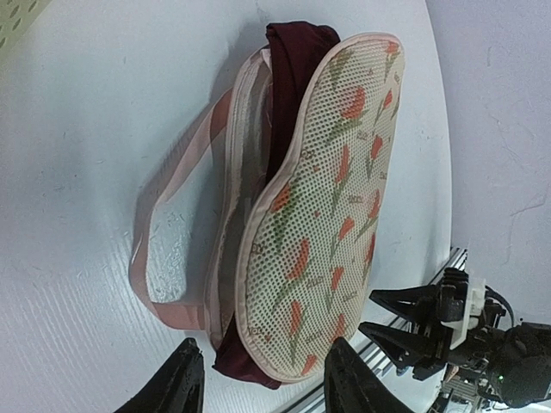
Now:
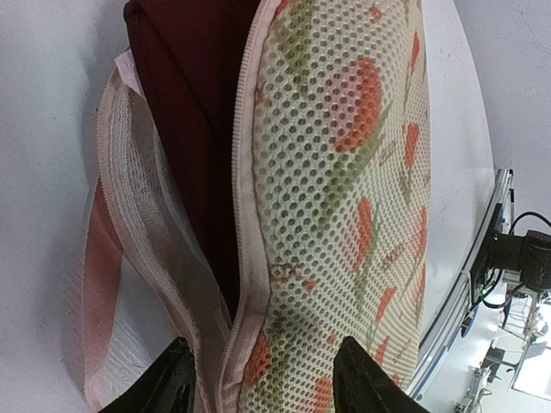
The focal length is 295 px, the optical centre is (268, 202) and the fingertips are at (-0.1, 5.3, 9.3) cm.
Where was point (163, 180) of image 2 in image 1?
[260, 106]
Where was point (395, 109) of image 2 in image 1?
[370, 116]
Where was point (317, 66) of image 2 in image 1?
[341, 82]
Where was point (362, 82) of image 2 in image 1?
[357, 95]
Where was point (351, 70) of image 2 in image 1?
[353, 89]
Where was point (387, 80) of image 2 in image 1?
[368, 99]
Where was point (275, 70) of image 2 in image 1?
[325, 78]
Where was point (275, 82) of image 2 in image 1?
[324, 82]
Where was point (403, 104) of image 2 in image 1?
[375, 119]
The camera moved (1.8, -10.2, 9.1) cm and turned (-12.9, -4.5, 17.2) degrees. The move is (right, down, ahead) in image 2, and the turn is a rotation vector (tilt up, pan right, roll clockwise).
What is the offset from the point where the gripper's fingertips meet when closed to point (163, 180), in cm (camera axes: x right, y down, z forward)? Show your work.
Same point in image 1: (260, 106)
Lens distortion: small
With the camera's turn undone = (260, 106) rotated by (12.9, 4.5, -17.2) degrees = (242, 31)
Disparity in y = 31 - 180 = -149 px
Pixels from centre = 31 - 202 = -171 px
Depth = (focal length · move down - pixels from centre · move ahead) / disparity = (295 · (-10.2) - (-171) · 9.1) / (-149) = (-3009 - (-1556.1)) / (-149) = -1452.9 / (-149) = 9.8 cm
Right of the camera ≈ -3.6 cm
Down from the camera ≈ -0.8 cm
From the fingertips = (right, down, depth) - fingertips = (-3.6, -0.8, 9.8) - (-0.1, 5.3, 9.3) = (-3.5, -6.1, 0.5) cm
Between the fingers? no
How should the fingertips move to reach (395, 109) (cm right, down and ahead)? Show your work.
Same point in image 1: (370, 116)
Lens distortion: too large to triangulate
Estimated depth ≈ 10.0 cm
Right of the camera ≈ 4.8 cm
Down from the camera ≈ -3.5 cm
From the fingertips = (right, down, depth) - fingertips = (4.8, -3.5, 10.0) - (-0.1, 5.3, 9.3) = (4.9, -8.8, 0.7) cm
Between the fingers? no
